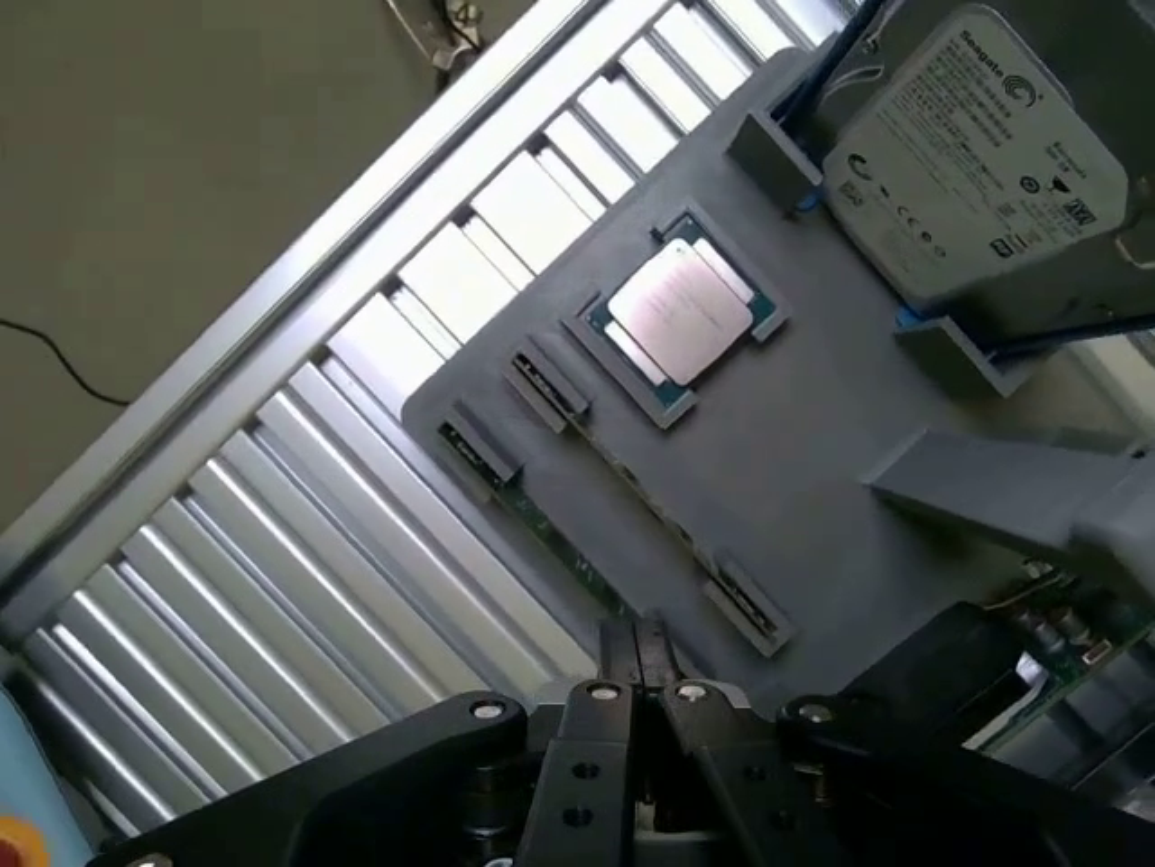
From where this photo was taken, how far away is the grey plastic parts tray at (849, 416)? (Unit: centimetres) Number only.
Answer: 27.0
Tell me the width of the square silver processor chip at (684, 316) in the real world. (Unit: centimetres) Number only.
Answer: 4.3
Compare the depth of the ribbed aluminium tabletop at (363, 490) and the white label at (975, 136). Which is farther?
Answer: ribbed aluminium tabletop
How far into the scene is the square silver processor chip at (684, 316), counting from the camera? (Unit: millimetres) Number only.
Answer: 256
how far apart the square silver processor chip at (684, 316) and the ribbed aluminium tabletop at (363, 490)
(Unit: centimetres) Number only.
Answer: 14.4
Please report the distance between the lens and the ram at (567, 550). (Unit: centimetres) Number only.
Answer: 26.5
